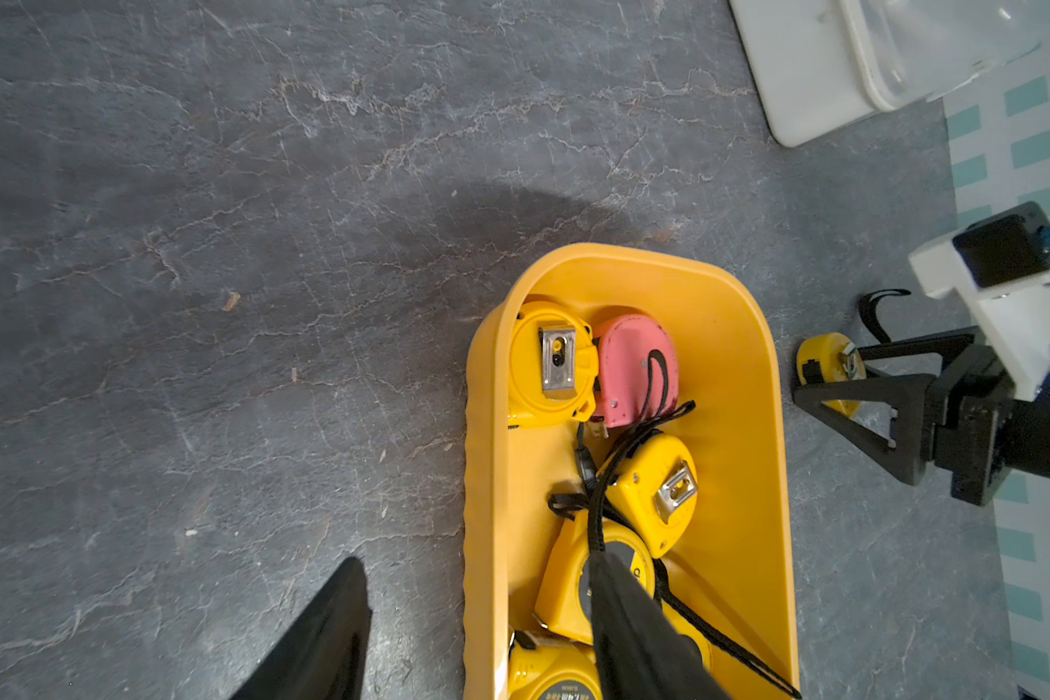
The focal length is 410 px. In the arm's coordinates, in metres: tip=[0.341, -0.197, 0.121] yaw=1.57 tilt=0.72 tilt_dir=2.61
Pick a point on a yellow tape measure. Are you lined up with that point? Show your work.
Yellow tape measure: pixel (824, 371)
Going straight down, the gripper lands at: (383, 497)
Error right in the picture ≈ 0.322 m
Error up in the picture ≈ 0.063 m
Picture right, in the arm's axes = (cos(yaw), sin(yaw)) = (cos(1.57), sin(1.57)) = (0.001, 1.000)
Picture up, in the arm's axes = (-sin(yaw), cos(yaw)) = (-1.000, 0.001)
Move = error right × picture right + error up × picture up = 0.322 × (0.001, 1.000) + 0.063 × (-1.000, 0.001) = (-0.063, 0.322) m
Target = tip + move = (0.341, -0.197) + (-0.063, 0.322) = (0.278, 0.125) m
Length of the move = √((-0.063)² + 0.322²) = 0.328 m
Lined up (within 0.02 m)? 0.328 ≥ 0.02, so no
